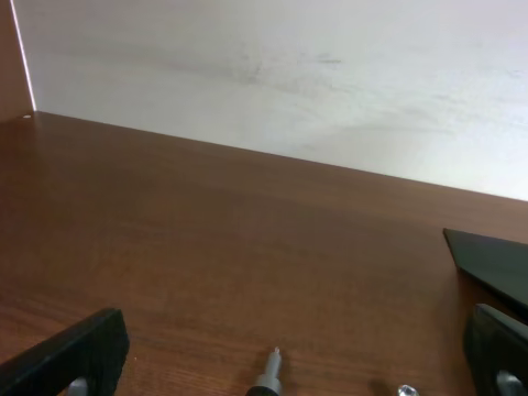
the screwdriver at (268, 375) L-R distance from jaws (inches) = left by 0.8
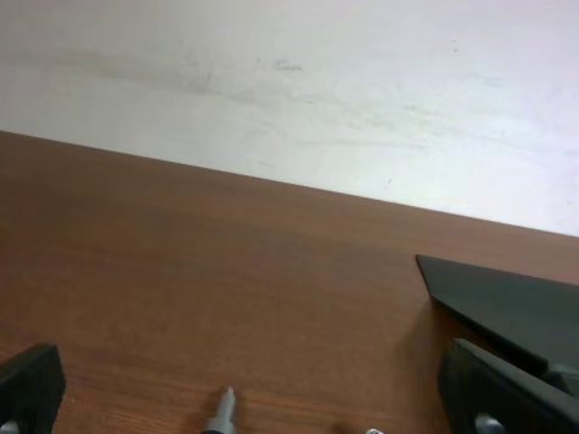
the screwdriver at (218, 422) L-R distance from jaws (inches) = left by 0.8
